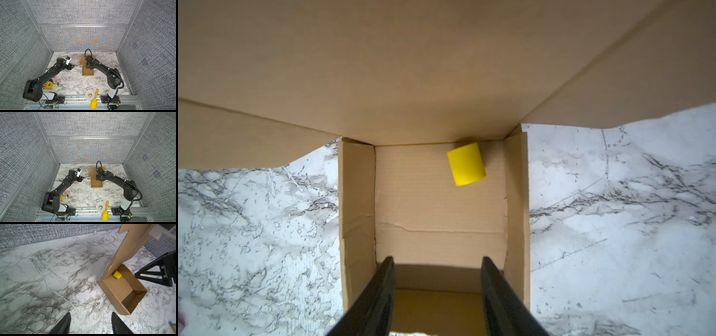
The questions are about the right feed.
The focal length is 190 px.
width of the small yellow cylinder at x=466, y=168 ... 29 millimetres.
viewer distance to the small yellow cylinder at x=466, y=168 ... 166 millimetres.
